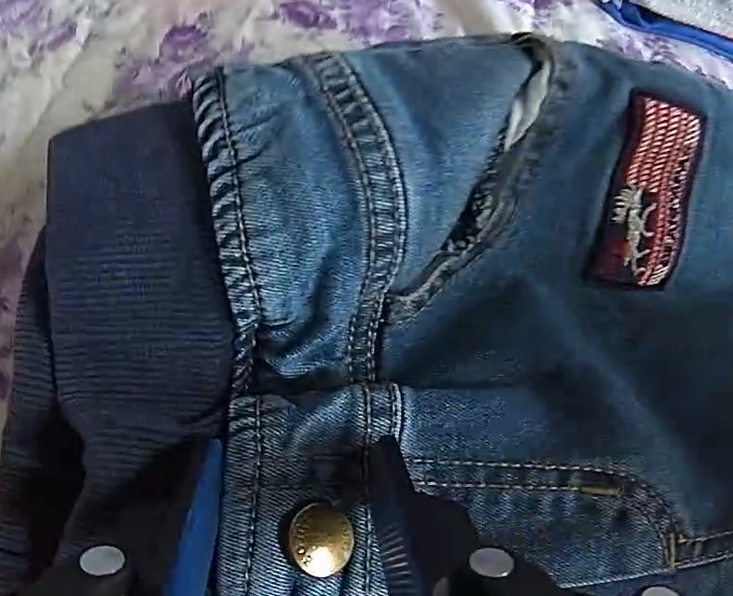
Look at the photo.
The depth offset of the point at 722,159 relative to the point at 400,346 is 0.030 meters.
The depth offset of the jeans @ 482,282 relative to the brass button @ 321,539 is 0.035 meters.
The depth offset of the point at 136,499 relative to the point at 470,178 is -0.042 meters.
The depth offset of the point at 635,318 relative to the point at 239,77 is 0.026 meters.
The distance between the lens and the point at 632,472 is 0.127 meters.
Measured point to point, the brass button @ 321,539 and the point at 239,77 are 0.097 meters apart.
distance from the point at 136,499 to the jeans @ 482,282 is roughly 0.090 meters
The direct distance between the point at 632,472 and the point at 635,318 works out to 0.041 meters.
